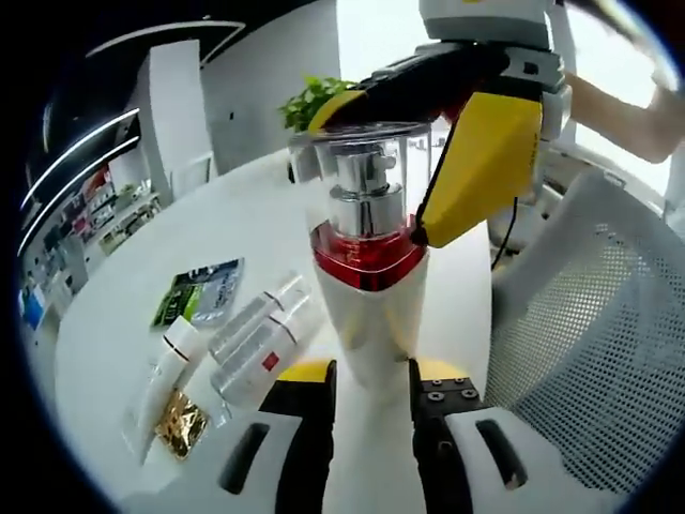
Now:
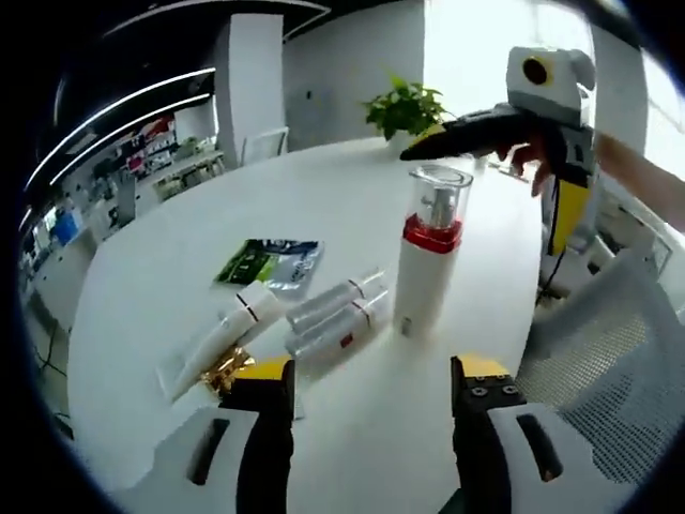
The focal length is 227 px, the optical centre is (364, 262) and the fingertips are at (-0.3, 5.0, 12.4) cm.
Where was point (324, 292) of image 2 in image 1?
[240, 313]
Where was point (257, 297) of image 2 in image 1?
[180, 334]
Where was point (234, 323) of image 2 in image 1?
[166, 368]
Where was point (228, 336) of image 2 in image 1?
[165, 382]
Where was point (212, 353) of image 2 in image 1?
[157, 404]
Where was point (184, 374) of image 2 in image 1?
[141, 430]
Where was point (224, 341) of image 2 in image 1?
[163, 388]
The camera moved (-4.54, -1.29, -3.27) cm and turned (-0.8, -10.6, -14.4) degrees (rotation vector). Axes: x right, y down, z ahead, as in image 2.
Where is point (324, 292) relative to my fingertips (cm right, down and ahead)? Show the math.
Match in image 1: (240, 313)
Lens distortion: too large to triangulate
Depth by eye ≈ 24.0 cm
Right of the camera = (x − centre x) × depth ÷ focal length = (324 − 364) × 24.0 ÷ 227 = -4.2 cm
Down from the camera = (y − centre y) × depth ÷ focal length = (292 − 262) × 24.0 ÷ 227 = 3.2 cm
From the fingertips = (right, down, depth) − fingertips = (-4.2, 3.2, 24.0) − (-0.3, 5.0, 12.4) = (-3.9, -1.8, 11.6) cm
If I closed now, would that point be between the fingertips? no
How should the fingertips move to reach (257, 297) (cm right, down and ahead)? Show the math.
Match in image 1: (180, 334)
Lens distortion: too large to triangulate
Depth by eye ≈ 23.2 cm
Right of the camera ≈ -12.0 cm
Down from the camera ≈ 3.9 cm
From the fingertips = (right, down, depth) − fingertips = (-12.0, 3.9, 23.2) − (-0.3, 5.0, 12.4) = (-11.7, -1.1, 10.8) cm
If I closed now, would that point be between the fingertips? no
